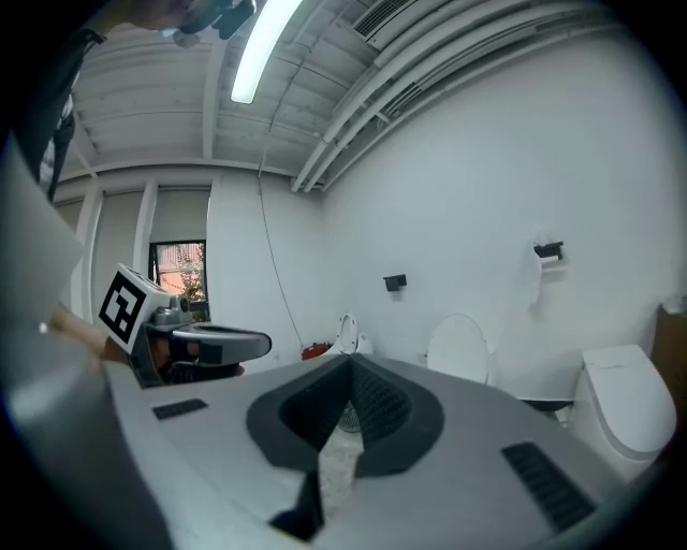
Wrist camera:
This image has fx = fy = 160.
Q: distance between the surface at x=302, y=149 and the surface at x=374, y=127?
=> 101 cm
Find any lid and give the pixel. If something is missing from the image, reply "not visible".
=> x=458, y=349
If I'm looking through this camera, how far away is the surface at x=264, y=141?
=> 156 cm
